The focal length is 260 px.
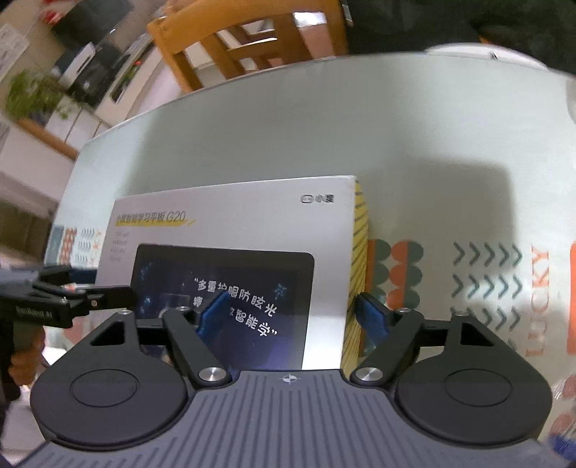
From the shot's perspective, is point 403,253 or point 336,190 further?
point 403,253

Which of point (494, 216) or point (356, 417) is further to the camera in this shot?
point (494, 216)

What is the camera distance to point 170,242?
0.17m

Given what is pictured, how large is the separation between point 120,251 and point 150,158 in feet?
0.72

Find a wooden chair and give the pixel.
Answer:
(244, 43)

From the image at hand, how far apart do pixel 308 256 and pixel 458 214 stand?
143 mm

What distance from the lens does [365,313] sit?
0.11 metres

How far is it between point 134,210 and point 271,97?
0.686 ft

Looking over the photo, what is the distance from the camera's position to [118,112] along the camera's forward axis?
1910 millimetres

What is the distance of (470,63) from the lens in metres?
0.22

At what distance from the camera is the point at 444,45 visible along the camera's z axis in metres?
0.27

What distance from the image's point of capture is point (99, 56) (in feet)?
5.48

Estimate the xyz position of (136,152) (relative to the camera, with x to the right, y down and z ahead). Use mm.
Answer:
(-264, -133, 387)

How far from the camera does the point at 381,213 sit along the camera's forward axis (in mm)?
211

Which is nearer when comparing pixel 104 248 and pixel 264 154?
pixel 104 248

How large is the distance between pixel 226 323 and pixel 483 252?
0.19m

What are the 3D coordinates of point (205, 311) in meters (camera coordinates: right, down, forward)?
(-0.037, 0.035, 0.109)

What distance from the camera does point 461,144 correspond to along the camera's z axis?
0.658 feet
